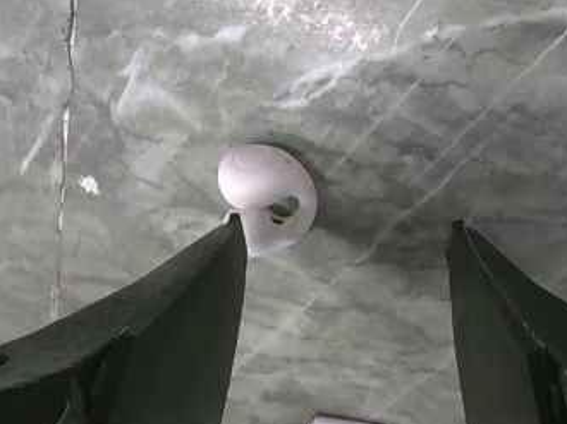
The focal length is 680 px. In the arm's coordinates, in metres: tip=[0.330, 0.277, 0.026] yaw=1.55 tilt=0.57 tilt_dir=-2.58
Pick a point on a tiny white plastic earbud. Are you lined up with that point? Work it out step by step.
Tiny white plastic earbud: at (265, 186)
Going straight down, the gripper lands at: (362, 217)
Error right in the image ≈ -0.020 m
Error up in the image ≈ 0.010 m
Image right, in the arm's axes = (cos(yaw), sin(yaw)) = (cos(1.55), sin(1.55)) = (0.021, 1.000)
Image up, in the arm's axes = (-sin(yaw), cos(yaw)) = (-1.000, 0.021)
Move = error right × image right + error up × image up = -0.020 × (0.021, 1.000) + 0.010 × (-1.000, 0.021) = (-0.010, -0.020) m
Goal = tip + move = (0.330, 0.277) + (-0.010, -0.020) = (0.320, 0.257) m
Distance to move = √((-0.010)² + (-0.020)²) = 0.022 m
Lined up (within 0.02 m)? 0.022 ≥ 0.02, so no
